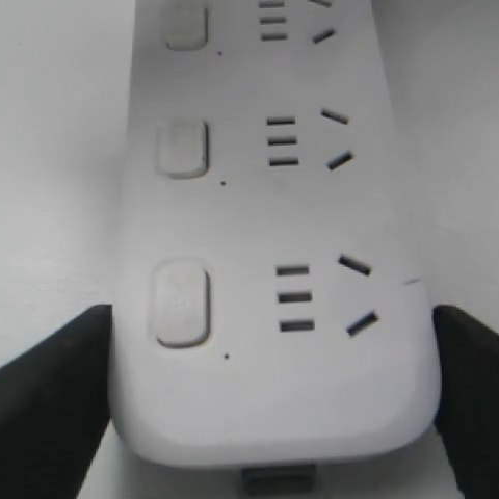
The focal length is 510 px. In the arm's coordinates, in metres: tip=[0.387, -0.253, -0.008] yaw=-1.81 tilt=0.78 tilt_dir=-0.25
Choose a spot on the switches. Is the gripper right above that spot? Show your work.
Switches: at (180, 304)
Where the gripper would land: (278, 362)
Gap right in the picture ≈ -0.022 m
Gap up in the picture ≈ 0.009 m
Picture right, in the arm's axes = (cos(yaw), sin(yaw)) = (cos(-1.81), sin(-1.81)) = (-0.237, -0.972)
Picture up, in the arm's axes = (-sin(yaw), cos(yaw)) = (0.972, -0.237)
Move = gap right * picture right + gap up * picture up = -0.022 * (-0.237, -0.972) + 0.009 * (0.972, -0.237) = (0.014, 0.019) m
New position = tip + move = (0.387, -0.253) + (0.014, 0.019) = (0.401, -0.234) m
Length of the move = sqrt(0.014^2 + 0.019^2) = 0.024 m
Lined up (within 0.02 m)? 0.024 >= 0.02, so no
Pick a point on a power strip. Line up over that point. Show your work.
Power strip: at (274, 385)
Where the gripper would land: (278, 362)
Gap right in the picture ≈ -0.001 m
Gap up in the picture ≈ -0.008 m
Picture right, in the arm's axes = (cos(yaw), sin(yaw)) = (cos(-1.81), sin(-1.81)) = (-0.237, -0.972)
Picture up, in the arm's axes = (-sin(yaw), cos(yaw)) = (0.972, -0.237)
Move = gap right * picture right + gap up * picture up = -0.001 * (-0.237, -0.972) + (-0.008) * (0.972, -0.237) = (-0.008, 0.003) m
New position = tip + move = (0.387, -0.253) + (-0.008, 0.003) = (0.379, -0.250) m
Length of the move = sqrt((-0.008)^2 + 0.003^2) = 0.009 m
Lined up already (within 0.02 m)? 0.009 < 0.02, so yes
